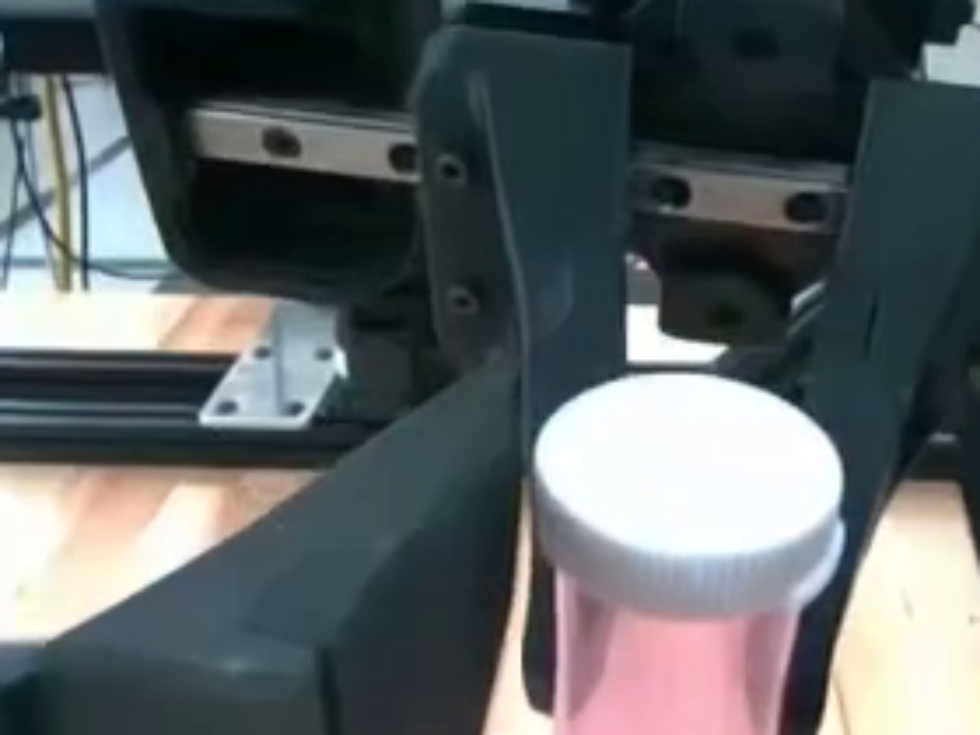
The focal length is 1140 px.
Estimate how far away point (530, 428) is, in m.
0.12
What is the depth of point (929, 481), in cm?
50.8
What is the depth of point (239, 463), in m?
0.51
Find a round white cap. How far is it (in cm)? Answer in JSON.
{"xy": [684, 463], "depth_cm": 9.4}
